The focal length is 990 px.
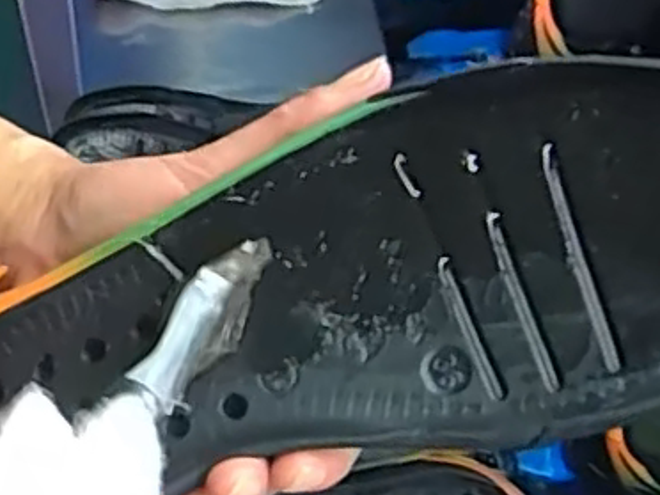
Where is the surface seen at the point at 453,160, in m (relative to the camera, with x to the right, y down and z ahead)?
(0.032, -0.023, 0.273)

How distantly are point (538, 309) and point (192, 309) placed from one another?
90 millimetres

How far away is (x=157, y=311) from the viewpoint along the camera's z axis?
0.281 m

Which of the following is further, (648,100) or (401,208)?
(401,208)

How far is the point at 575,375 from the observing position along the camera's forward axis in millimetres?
256

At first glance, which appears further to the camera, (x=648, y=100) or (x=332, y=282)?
(x=332, y=282)

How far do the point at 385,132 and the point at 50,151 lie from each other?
111 mm

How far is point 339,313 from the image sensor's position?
0.896 feet

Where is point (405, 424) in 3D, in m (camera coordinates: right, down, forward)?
(0.019, 0.046, 0.257)

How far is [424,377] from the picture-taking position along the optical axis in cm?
26.6

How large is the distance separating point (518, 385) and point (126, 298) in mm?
112

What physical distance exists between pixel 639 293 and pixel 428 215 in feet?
0.189

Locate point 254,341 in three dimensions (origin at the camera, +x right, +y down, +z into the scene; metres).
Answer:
(-0.021, 0.026, 0.273)

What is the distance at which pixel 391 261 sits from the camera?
27.5 cm

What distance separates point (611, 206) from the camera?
25.9 cm

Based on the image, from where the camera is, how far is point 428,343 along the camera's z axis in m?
0.269

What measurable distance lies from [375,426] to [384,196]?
6.4 centimetres

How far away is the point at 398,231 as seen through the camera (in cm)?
27.6

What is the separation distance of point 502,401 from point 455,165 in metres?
0.064

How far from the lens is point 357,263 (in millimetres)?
276
